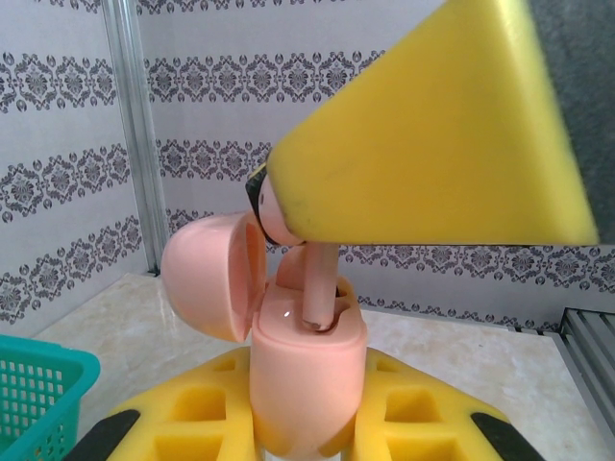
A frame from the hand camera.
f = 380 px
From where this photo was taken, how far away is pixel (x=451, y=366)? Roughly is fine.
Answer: I'd estimate 47 centimeters.
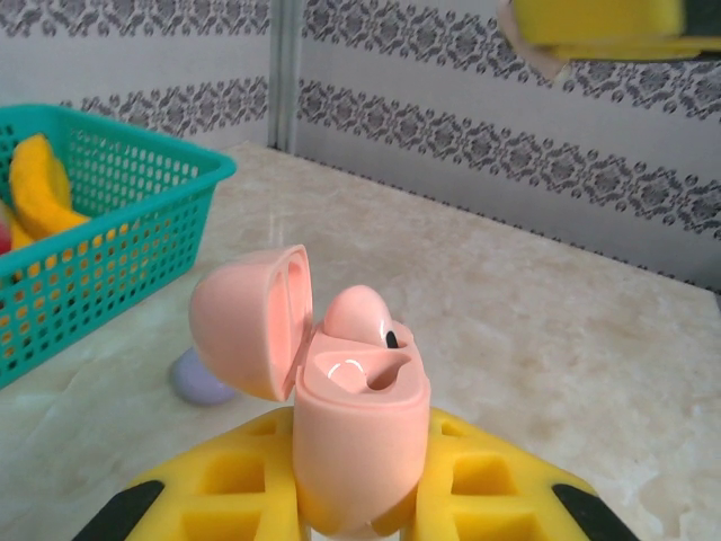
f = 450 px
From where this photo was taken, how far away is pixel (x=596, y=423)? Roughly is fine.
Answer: I'd estimate 33 centimeters.
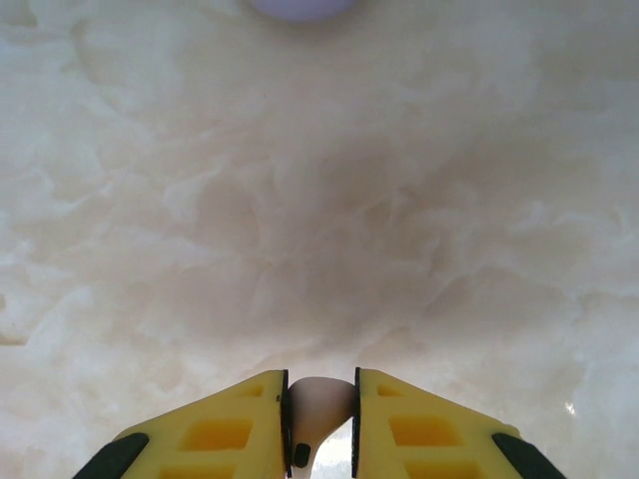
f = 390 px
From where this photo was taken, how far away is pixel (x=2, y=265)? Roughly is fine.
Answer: I'd estimate 14 centimeters.
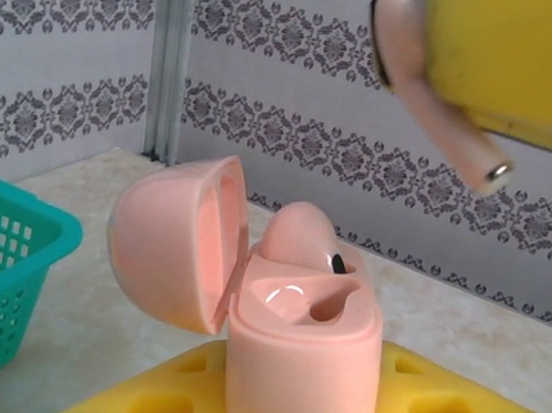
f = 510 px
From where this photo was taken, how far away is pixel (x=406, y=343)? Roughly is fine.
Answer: I'd estimate 46 centimeters.
